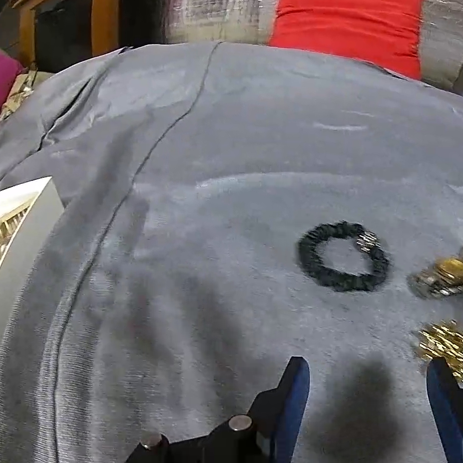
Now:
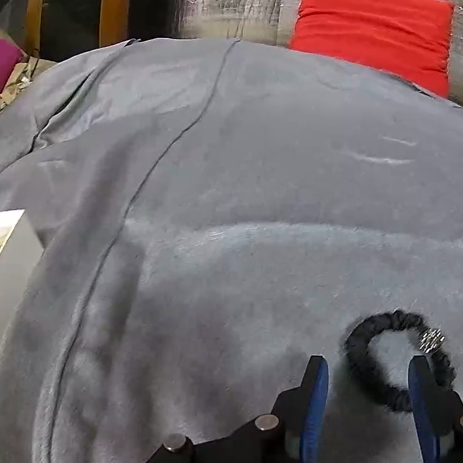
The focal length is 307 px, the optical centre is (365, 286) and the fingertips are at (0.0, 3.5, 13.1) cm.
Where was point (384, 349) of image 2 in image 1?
[330, 250]
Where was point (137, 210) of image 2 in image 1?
[141, 176]
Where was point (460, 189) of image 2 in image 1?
[413, 146]
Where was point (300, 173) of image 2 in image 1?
[274, 140]
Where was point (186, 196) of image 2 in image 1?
[181, 163]
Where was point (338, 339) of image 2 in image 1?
[293, 244]
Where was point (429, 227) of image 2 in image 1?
[378, 171]
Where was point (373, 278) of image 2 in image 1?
[327, 205]
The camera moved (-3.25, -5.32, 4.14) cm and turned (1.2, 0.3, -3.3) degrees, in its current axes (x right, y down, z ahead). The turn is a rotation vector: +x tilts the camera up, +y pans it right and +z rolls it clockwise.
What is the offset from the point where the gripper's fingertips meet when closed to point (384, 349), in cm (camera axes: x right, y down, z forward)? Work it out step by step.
In image 1: (330, 250)
Lens distortion: small
Without the rotation = (330, 250) rotated by (-1.2, -0.3, 3.3) degrees = (330, 254)
Shift in y = 254 − 349 = -95 px
Pixels from centre = 254 − 286 = -32 px
Depth = (focal length × move down − pixels from centre × move ahead) / shift = (307 × (-5.32) − (-32) × 4.14) / (-95) = (-1633.24 − (-132.48)) / (-95) = -1500.76 / (-95) = 15.8 cm
Right of the camera = (x − centre x) × depth / focal length = (384 − 365) × 15.8 / 307 = 1.0 cm
Down from the camera = (y − centre y) × depth / focal length = (349 − 286) × 15.8 / 307 = 3.2 cm
Offset = (right, down, depth) − fingertips = (1.0, 3.2, 15.8) − (0.0, 3.5, 13.1) = (1.0, -0.3, 2.7) cm
Between the fingers? no
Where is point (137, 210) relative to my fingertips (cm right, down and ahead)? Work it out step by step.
In image 1: (141, 176)
Lens distortion: too large to triangulate
Estimated depth ≈ 18.1 cm
Right of the camera ≈ -17.4 cm
Down from the camera ≈ -5.8 cm
Offset = (right, down, depth) − fingertips = (-17.4, -5.8, 18.1) − (0.0, 3.5, 13.1) = (-17.4, -9.3, 5.0) cm
Between the fingers? no
